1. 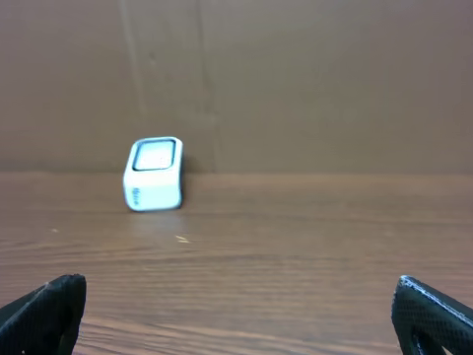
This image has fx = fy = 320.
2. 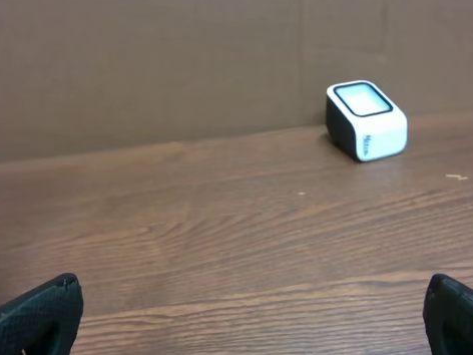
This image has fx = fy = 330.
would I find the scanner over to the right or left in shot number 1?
Left
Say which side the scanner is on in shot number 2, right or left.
Right
